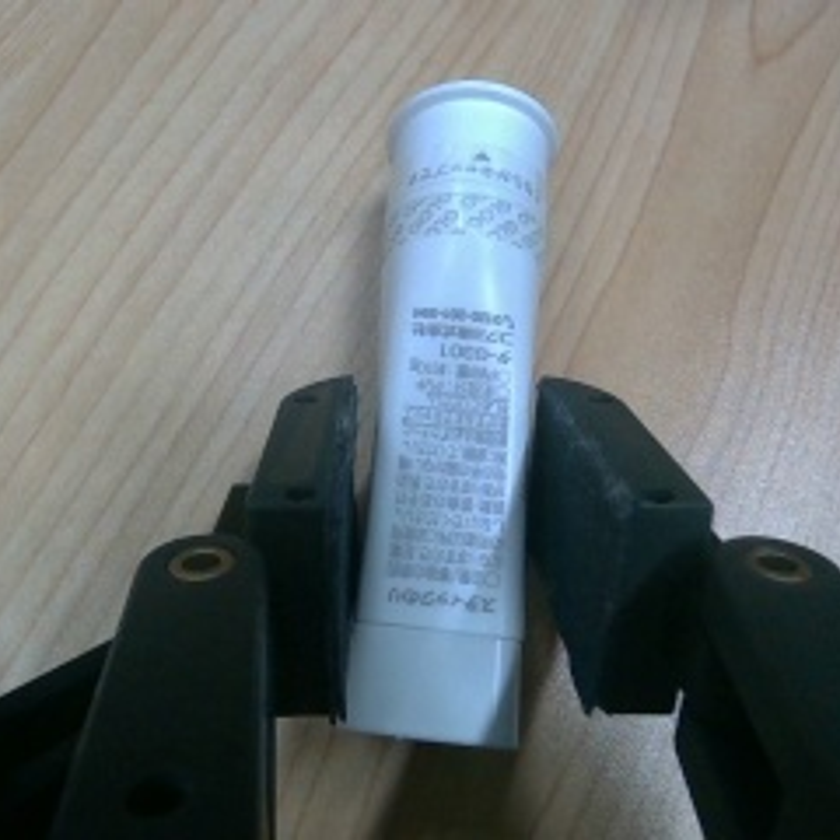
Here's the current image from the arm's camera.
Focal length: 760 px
How long is the small white tube in reality? (in cm) Return JSON. -> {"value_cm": 8}
Need depth of the small white tube from the camera. (in cm) Return JSON. -> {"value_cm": 8}
